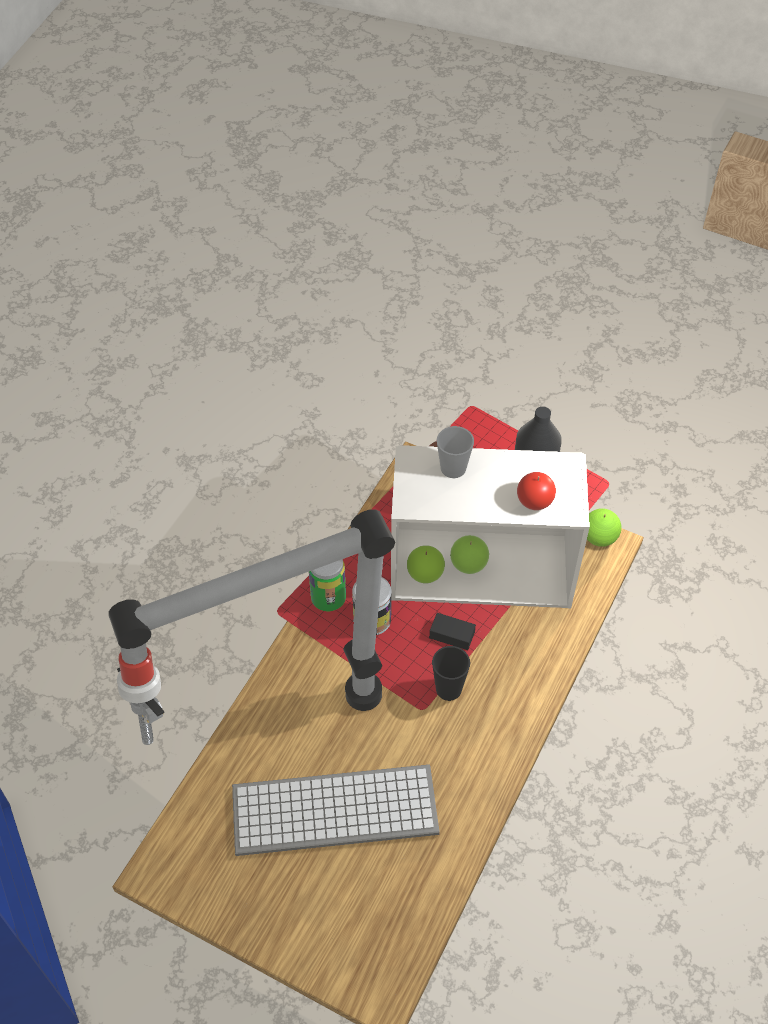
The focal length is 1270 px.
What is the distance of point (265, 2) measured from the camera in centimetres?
506.5

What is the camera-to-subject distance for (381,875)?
86.20 inches

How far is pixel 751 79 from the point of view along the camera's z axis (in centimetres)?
467.3

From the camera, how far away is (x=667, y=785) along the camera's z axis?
10.170ft

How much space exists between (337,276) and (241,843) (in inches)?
93.03

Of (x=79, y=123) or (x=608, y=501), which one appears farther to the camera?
(x=79, y=123)

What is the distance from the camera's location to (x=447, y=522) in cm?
229.4

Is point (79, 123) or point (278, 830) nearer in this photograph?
point (278, 830)

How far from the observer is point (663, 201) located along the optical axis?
4.361 meters

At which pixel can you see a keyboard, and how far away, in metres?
[334,810], 2.244 metres

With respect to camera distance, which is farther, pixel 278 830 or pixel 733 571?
pixel 733 571

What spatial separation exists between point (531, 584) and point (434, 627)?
228mm

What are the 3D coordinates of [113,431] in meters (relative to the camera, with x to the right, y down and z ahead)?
(-0.802, -0.239, 3.760)

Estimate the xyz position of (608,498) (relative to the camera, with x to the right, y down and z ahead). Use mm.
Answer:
(640, -38, 3614)

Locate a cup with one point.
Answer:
[450, 671]

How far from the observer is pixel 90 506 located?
3598 mm

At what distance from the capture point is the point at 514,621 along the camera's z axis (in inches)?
98.00

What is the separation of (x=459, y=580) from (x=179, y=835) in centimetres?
73.4

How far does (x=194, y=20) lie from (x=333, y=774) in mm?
3682
